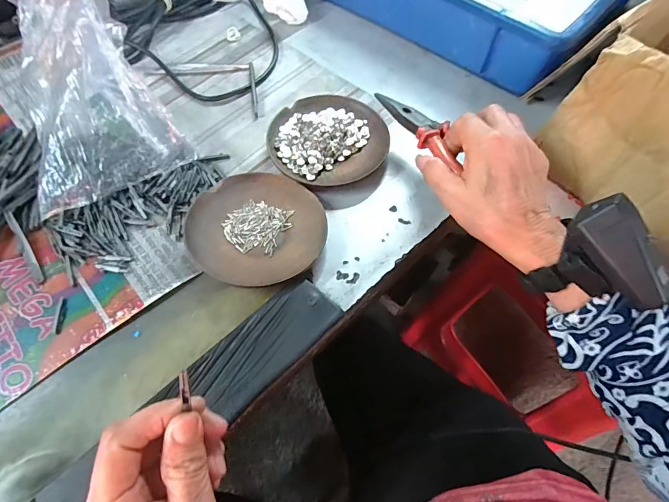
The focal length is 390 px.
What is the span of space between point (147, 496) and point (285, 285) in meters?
0.166

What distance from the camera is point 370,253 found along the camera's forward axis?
33.6 cm

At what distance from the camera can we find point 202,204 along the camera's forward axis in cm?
33.7

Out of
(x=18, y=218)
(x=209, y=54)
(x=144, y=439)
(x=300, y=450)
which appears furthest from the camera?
(x=300, y=450)

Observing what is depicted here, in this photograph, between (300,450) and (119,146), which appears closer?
(119,146)

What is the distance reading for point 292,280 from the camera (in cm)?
31.1

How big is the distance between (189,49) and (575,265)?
46.7 centimetres

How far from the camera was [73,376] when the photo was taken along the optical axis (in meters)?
0.273

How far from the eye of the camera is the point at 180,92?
1.439 feet

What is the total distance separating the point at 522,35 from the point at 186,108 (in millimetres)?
338

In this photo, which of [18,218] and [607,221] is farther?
[18,218]

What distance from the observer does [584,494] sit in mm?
348

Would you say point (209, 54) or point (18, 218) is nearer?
point (18, 218)

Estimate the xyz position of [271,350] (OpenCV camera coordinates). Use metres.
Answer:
(-0.047, 0.074, 0.282)

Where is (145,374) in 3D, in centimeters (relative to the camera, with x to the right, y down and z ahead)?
(-14.0, 9.2, 27.7)

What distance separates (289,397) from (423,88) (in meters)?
0.698

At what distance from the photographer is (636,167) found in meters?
0.334

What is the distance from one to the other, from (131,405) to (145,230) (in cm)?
15.0

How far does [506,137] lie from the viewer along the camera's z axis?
0.989 feet

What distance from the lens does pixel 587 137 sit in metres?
0.352

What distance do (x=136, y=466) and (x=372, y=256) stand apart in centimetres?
22.3

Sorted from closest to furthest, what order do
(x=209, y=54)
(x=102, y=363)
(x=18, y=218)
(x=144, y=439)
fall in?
(x=144, y=439)
(x=102, y=363)
(x=18, y=218)
(x=209, y=54)

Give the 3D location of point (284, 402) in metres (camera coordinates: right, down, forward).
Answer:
(-0.118, 0.346, 0.871)
